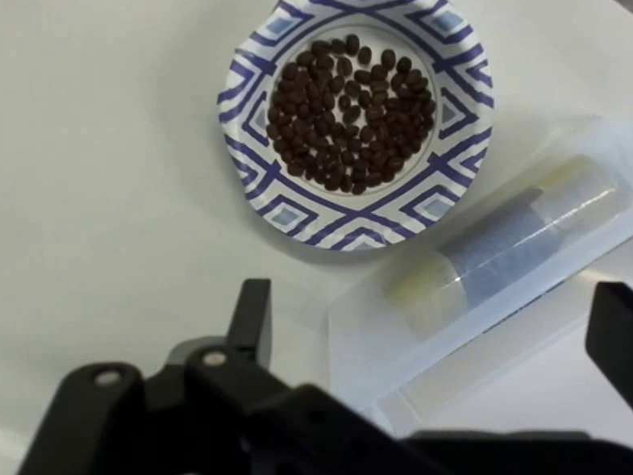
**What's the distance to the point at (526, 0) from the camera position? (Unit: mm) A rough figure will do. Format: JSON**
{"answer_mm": 337}

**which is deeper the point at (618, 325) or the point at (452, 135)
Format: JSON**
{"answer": "point at (452, 135)"}

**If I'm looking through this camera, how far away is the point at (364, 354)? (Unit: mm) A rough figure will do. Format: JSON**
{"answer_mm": 307}

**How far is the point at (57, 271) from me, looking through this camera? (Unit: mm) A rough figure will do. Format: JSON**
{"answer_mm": 361}

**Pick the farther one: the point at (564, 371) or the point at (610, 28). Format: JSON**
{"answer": "point at (564, 371)"}

